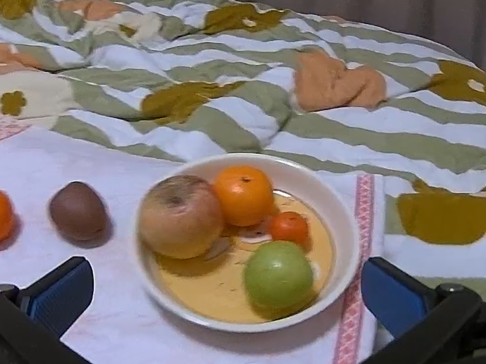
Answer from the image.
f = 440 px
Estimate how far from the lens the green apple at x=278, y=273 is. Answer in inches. 12.6 inches
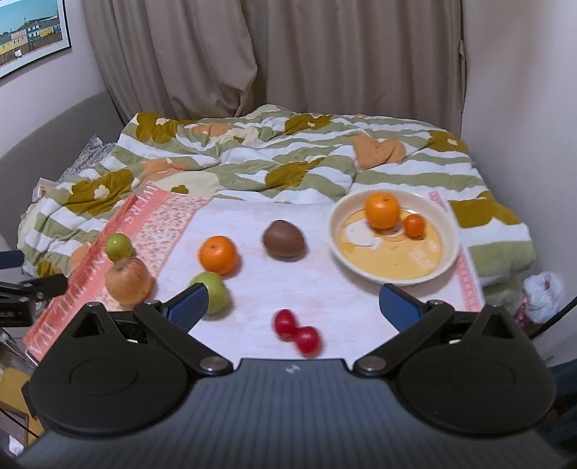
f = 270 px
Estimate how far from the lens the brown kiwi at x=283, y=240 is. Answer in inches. 15.0 inches
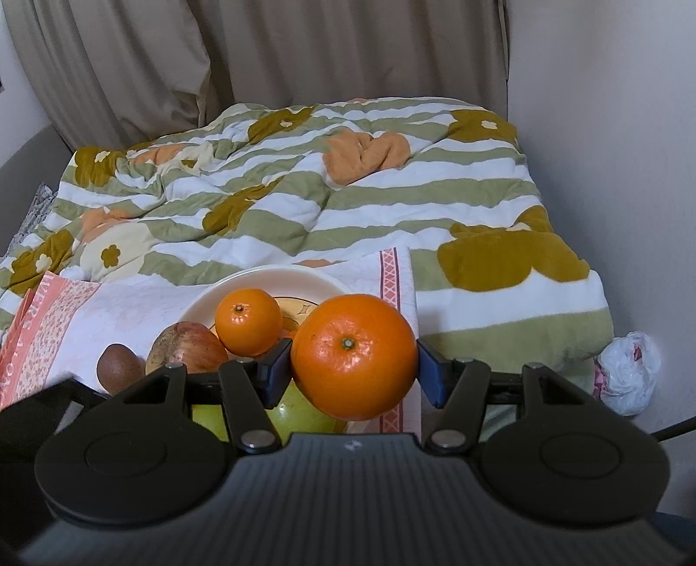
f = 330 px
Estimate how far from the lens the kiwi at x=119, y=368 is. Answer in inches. 9.6 inches
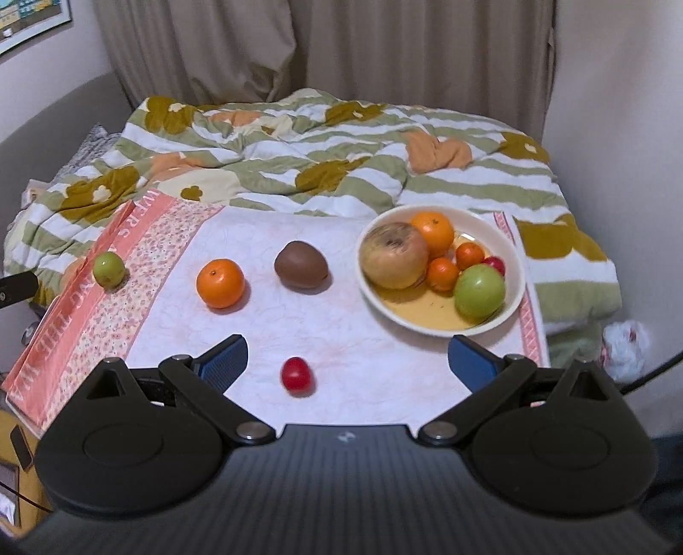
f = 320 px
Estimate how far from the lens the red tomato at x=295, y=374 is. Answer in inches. 10.9 inches
